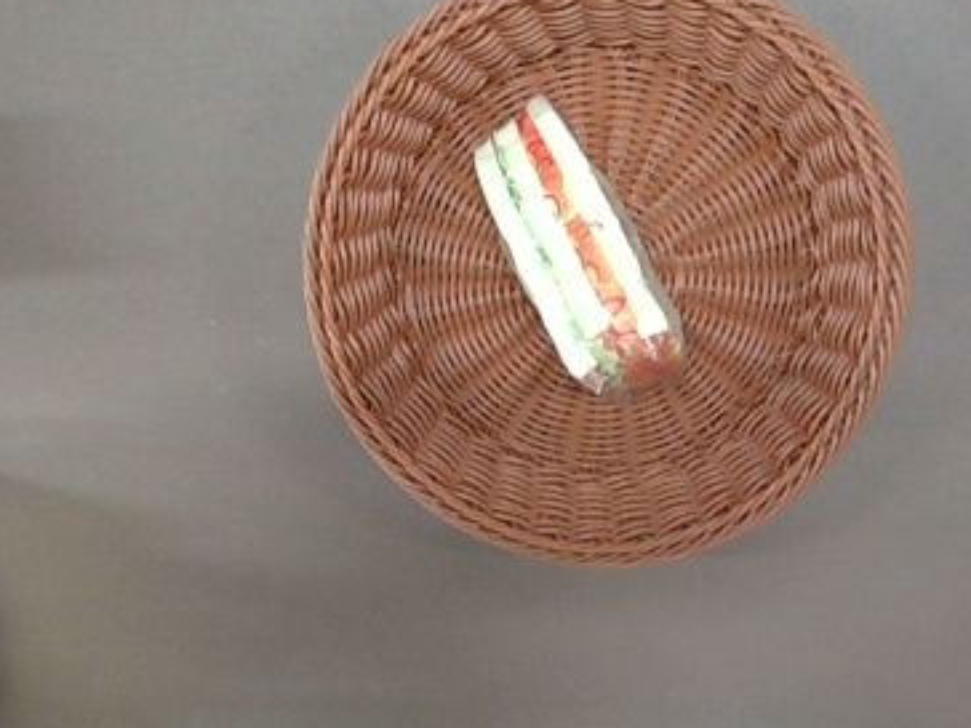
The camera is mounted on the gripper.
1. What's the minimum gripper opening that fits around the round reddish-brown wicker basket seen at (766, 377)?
about 29.2 centimetres
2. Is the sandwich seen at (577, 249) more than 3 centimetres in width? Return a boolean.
true
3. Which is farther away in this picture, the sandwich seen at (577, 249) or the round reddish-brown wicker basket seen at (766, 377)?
the round reddish-brown wicker basket
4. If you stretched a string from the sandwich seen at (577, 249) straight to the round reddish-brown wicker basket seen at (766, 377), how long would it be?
about 14.9 centimetres
